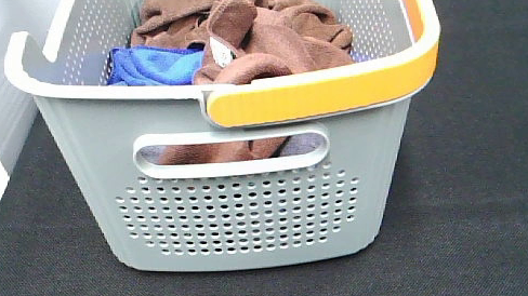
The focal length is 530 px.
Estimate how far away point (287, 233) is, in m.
0.407
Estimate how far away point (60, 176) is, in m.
0.532
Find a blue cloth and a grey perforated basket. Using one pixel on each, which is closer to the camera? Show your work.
Blue cloth: at (141, 65), depth ~ 50.3 cm
Grey perforated basket: at (312, 205), depth ~ 38.6 cm
Compare the depths: 38.6 < 50.3
Closer: grey perforated basket
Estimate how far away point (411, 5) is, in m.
0.362
